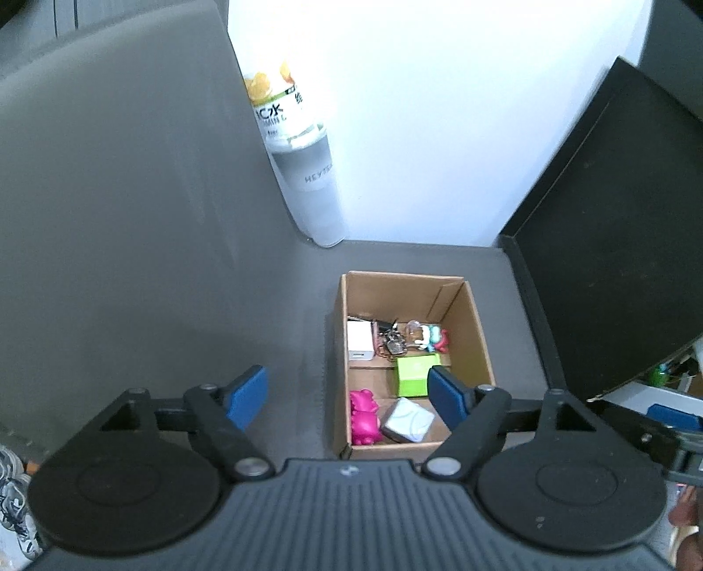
Between the tall drink bottle at column 302, row 176 and the white charger at column 360, row 341, how far is it? I need it in millimetres. -> 195 mm
Which is the more faraway one, the pink toy at column 364, row 417 or the white charger at column 360, row 341? -> The white charger
camera to the large black panel at column 615, row 264 distance pls
I need it in millimetres. -> 324 mm
From the camera, how far is the pale lavender case at column 405, row 423? I need it in millimetres. -> 305 mm
In the actual world, the pink toy at column 364, row 417 is how far from the green cube at column 415, row 373? I need it in millimetres. -> 74 mm
